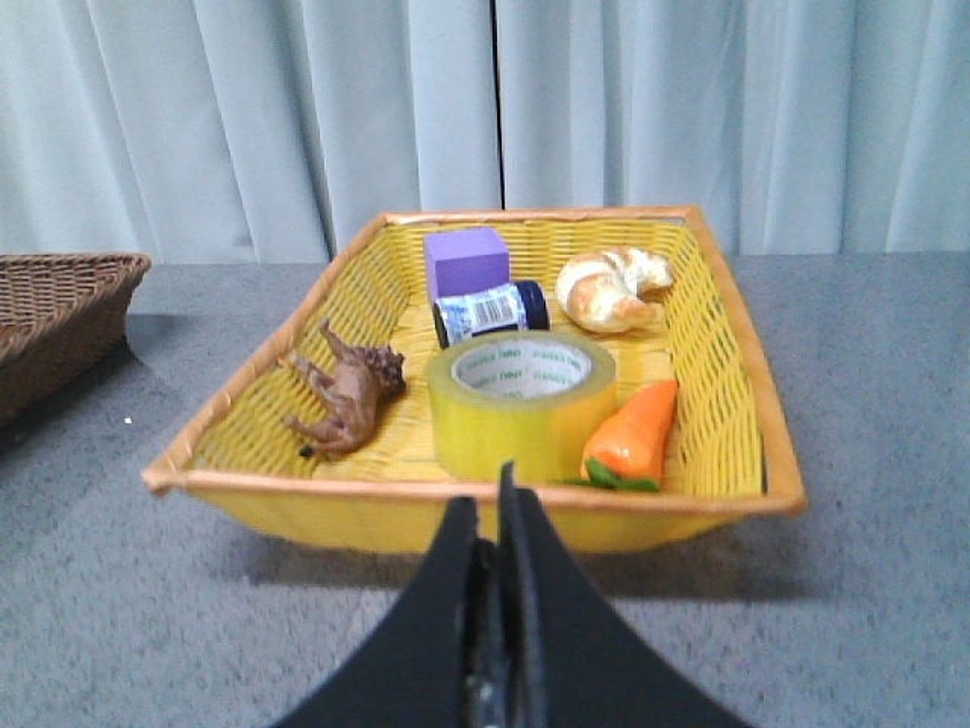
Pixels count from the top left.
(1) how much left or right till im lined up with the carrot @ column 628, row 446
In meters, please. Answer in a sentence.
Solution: Centering the tool tip on the carrot @ column 628, row 446 calls for a sideways translation of 0.068 meters to the right.
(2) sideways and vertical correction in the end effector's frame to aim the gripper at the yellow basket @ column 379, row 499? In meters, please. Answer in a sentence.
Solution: To line the gripper up with the yellow basket @ column 379, row 499 in its own frame, it should move 0.049 meters to the left and 0.110 meters down.
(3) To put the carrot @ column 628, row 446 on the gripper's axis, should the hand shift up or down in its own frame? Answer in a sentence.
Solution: In gripper coordinates, pointing straight at the carrot @ column 628, row 446 requires the gripper to move down.
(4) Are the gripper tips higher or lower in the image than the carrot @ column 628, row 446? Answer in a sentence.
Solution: In the image, the gripper tips appear lower than the carrot @ column 628, row 446.
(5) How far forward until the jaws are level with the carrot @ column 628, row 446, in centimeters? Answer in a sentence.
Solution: Along the tool axis, the carrot @ column 628, row 446 sits beyond the tool tip by 23.1 centimeters.
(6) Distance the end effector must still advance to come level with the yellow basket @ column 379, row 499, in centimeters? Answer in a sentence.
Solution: The forward offset of the yellow basket @ column 379, row 499 from the gripper's fingertips along the gripper's axis is 18.9 centimeters.
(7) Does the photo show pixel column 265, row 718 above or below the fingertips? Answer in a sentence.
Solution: In the photo, pixel column 265, row 718 is below the fingertips.
